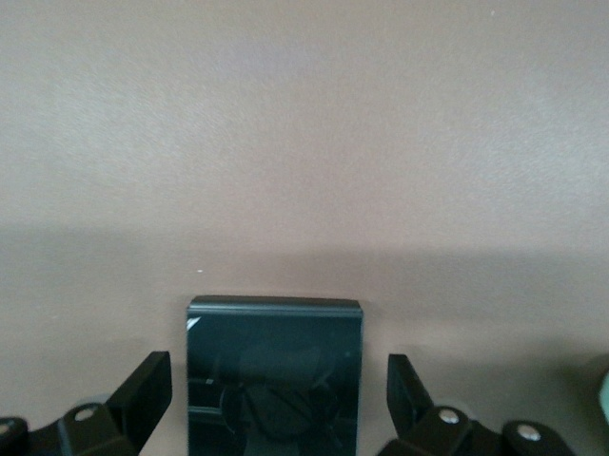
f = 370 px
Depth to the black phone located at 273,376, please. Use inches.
6.0 in
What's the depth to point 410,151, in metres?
0.159 m
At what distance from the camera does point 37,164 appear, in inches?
6.3 in
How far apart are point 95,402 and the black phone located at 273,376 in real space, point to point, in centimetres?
8.4 cm
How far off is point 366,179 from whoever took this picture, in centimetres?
16.0 cm
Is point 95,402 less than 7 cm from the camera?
nope
